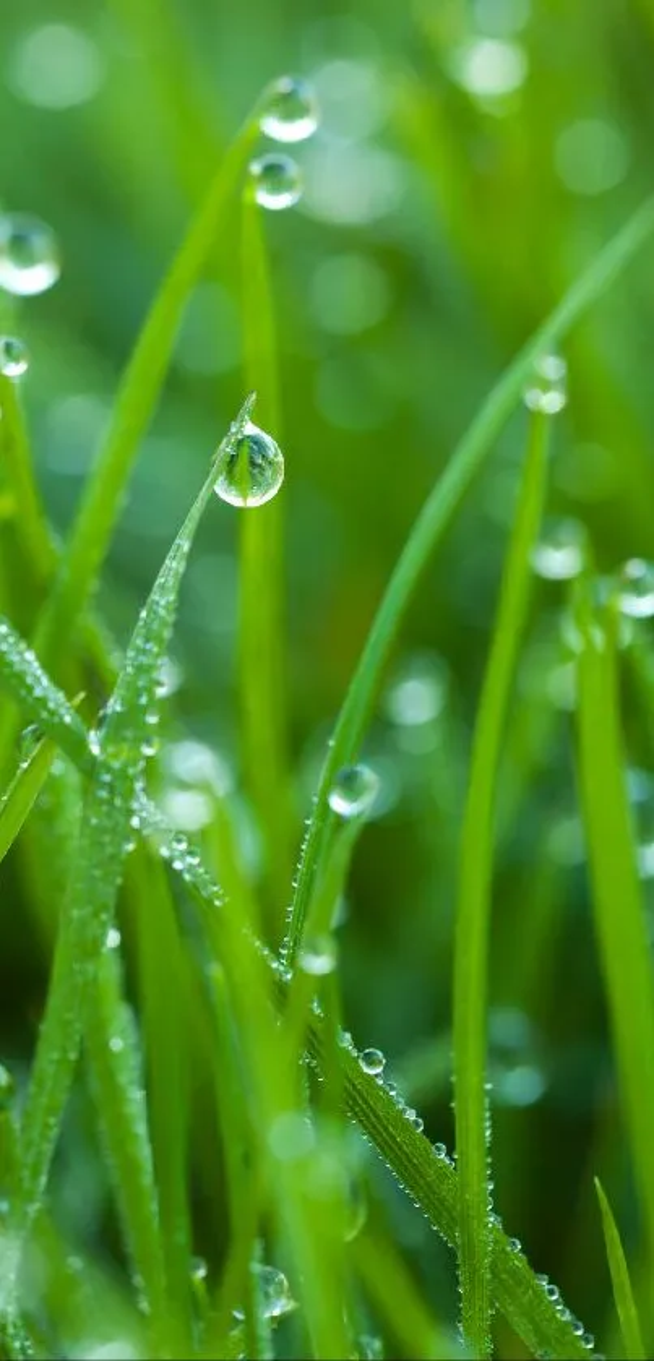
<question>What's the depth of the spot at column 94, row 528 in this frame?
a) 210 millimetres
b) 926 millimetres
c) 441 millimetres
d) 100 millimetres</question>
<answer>d</answer>
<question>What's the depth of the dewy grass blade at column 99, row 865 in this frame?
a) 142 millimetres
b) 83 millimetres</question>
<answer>b</answer>
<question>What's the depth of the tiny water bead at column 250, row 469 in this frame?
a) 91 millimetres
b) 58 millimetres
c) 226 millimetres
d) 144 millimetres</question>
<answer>a</answer>
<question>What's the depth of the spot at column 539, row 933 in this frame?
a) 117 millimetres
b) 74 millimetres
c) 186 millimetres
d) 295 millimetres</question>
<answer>a</answer>
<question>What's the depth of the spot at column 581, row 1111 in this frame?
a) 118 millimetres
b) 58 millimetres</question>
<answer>a</answer>
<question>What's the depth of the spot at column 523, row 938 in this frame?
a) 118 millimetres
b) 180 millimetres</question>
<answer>a</answer>
